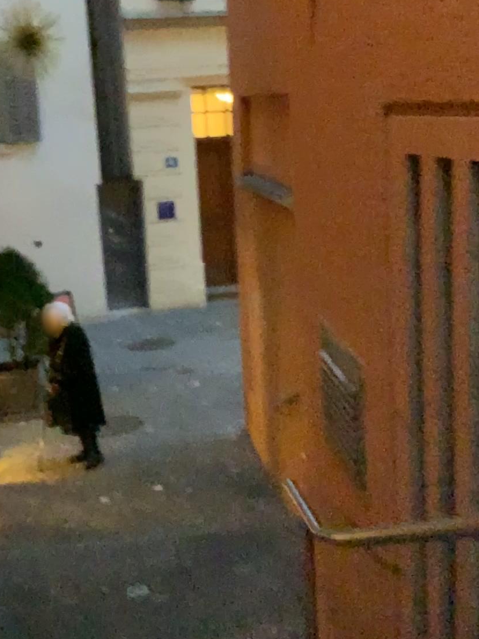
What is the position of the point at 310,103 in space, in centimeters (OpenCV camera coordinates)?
(20, -60, 256)

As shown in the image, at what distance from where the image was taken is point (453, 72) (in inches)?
68.9

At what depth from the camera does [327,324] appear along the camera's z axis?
2668mm

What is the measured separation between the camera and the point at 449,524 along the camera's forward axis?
178cm

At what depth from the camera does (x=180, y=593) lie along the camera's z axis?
4.25 m

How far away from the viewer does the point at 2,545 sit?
4.83 meters

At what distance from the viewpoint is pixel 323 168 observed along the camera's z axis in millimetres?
2533

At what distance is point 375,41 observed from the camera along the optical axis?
2.05 meters

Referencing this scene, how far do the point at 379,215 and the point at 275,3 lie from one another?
1.20 metres

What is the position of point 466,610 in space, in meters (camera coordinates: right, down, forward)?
(0.47, 0.60, 1.98)

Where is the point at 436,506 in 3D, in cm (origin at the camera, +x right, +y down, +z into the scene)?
(43, 41, 210)

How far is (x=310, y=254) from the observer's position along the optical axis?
9.14ft

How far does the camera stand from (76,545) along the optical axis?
4.79 meters
